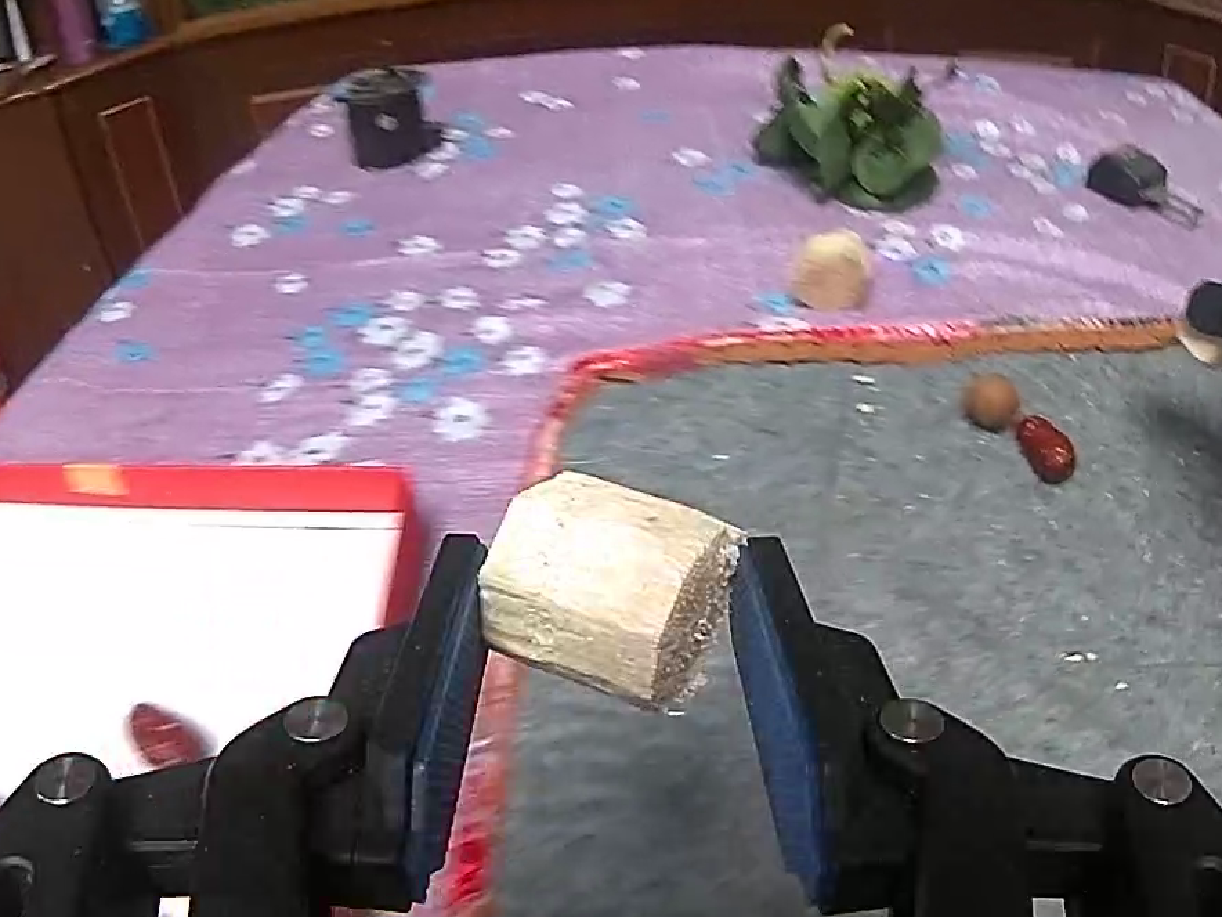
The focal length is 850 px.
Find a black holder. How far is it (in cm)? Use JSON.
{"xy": [391, 129], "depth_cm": 59.5}
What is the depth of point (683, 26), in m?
1.365
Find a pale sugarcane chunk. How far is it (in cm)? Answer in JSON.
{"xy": [599, 578], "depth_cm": 10.4}
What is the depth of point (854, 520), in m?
0.293
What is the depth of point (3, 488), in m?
0.298
